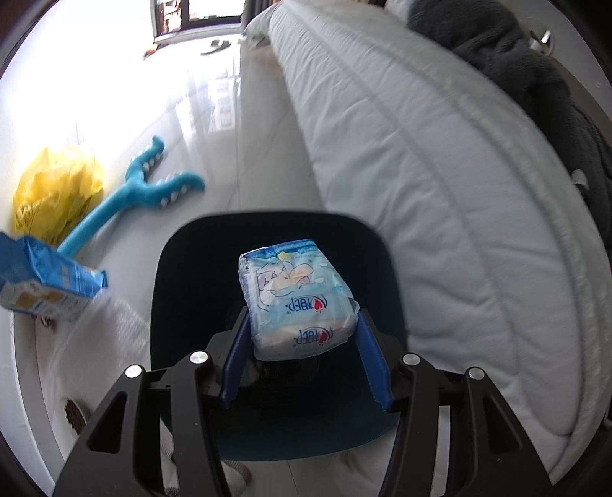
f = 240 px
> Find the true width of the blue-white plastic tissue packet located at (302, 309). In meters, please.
0.05 meters.
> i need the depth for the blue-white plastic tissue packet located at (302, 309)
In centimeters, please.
11 centimeters.
